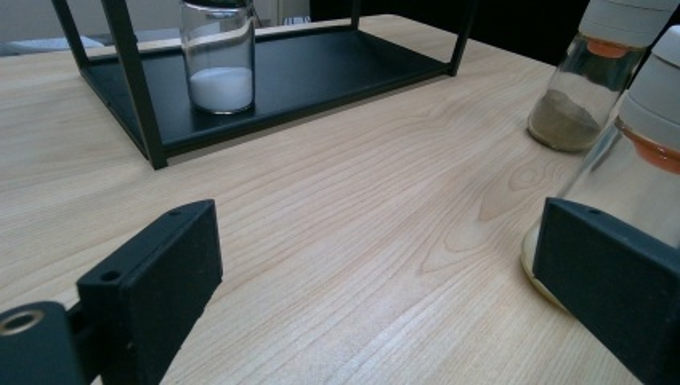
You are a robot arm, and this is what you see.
Using depth, how far is the brown-powder jar at 581,79 from the surface at 180,267? Report lengths in mm.
=> 412 mm
Using depth, how far is the surface at 613,28 from the surface at 165,90? Report lengths in mm.
=> 449 mm
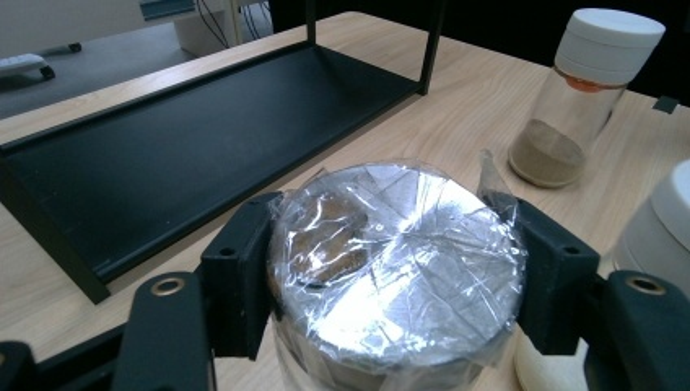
Using depth, how far is the surface at 487,103 from the surface at 207,279? Report lengths in mm.
=> 527 mm
Using depth, how far is the surface at 668,272 from the surface at 238,367? Report lengths in mm.
=> 231 mm
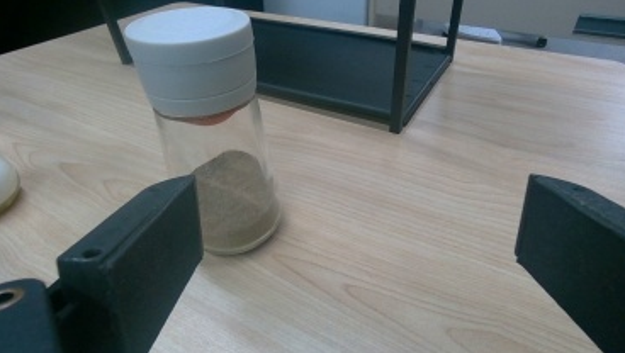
Using depth, how far is the black two-tier metal rack at 367,56 from the surface at 262,44? Report lengths in mm.
=> 170 mm
Using depth, how far is the surface at 486,285 from the surface at 464,196? Report lengths in mm.
=> 91 mm
